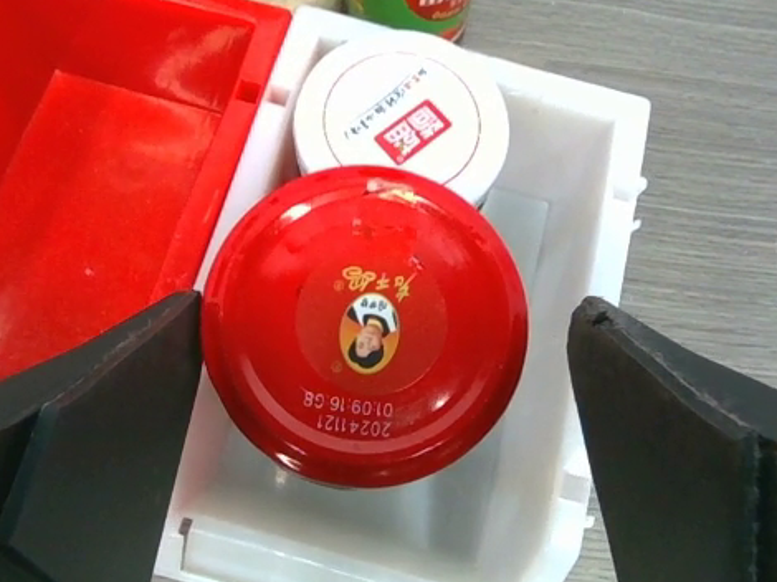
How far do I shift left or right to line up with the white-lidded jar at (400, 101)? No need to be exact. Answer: 5 millimeters to the right
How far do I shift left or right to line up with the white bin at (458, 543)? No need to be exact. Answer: 26 millimeters to the right
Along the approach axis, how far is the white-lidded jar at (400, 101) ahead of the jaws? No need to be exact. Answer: 75 millimeters
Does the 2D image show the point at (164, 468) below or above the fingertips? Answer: below
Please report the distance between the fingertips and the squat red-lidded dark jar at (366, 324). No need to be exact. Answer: 12 millimeters
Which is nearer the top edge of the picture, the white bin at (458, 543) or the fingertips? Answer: the fingertips
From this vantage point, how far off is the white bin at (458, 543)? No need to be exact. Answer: 255 millimeters
